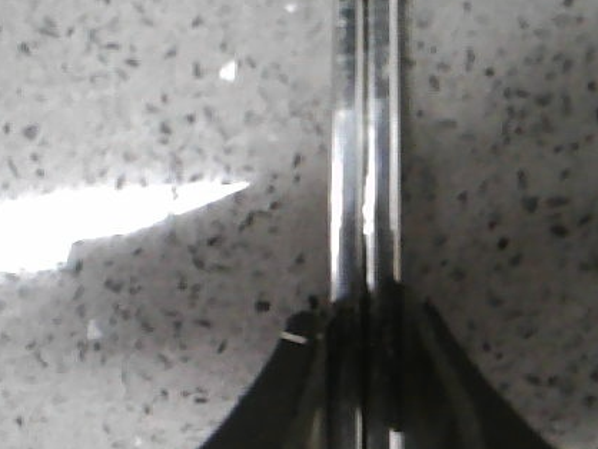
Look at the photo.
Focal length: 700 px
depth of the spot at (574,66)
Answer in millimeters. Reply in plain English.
From where the picture was taken, the spot at (574,66) is about 112 millimeters away.
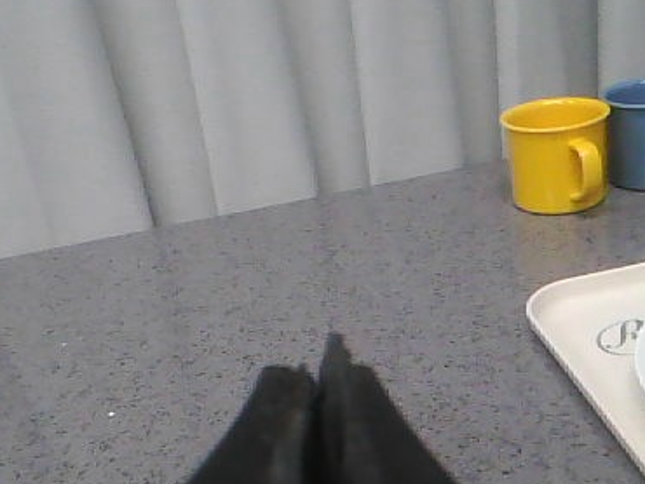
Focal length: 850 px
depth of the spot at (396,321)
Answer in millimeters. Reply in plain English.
From where the picture was taken, the spot at (396,321) is about 524 millimeters away.
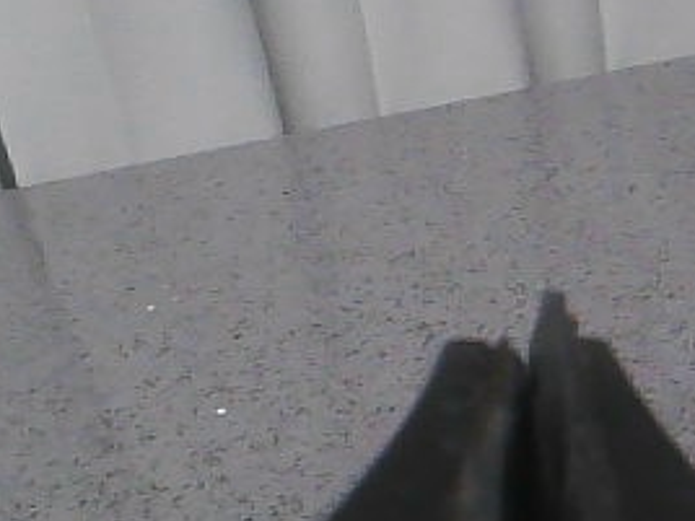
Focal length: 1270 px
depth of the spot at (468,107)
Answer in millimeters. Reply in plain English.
From where the picture was taken, the spot at (468,107) is about 731 millimeters away.
